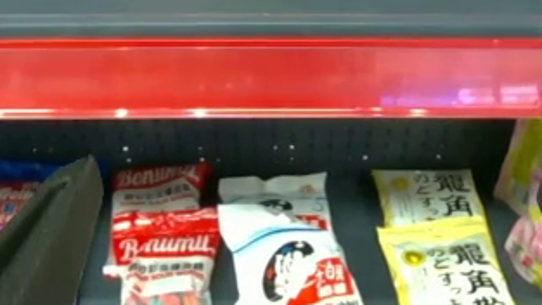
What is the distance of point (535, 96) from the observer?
11.12 inches

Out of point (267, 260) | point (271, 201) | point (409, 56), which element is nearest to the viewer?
point (409, 56)

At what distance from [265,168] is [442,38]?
480 mm

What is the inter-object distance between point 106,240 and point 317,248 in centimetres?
25.9

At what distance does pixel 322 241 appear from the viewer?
0.596 m

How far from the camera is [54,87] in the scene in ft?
0.932

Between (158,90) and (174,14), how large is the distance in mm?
37

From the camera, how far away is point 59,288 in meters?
0.102

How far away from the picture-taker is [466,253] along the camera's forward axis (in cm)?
63.0

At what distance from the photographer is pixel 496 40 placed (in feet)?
0.903

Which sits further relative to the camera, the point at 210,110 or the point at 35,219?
the point at 210,110

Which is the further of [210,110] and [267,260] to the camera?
[267,260]

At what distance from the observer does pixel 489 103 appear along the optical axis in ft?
0.931

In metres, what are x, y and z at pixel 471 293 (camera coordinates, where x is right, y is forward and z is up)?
(0.217, 0.594, -0.152)

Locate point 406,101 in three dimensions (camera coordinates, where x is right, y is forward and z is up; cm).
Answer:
(6.7, 28.3, 2.5)

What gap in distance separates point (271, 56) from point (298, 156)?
1.488 feet

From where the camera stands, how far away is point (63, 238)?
103mm
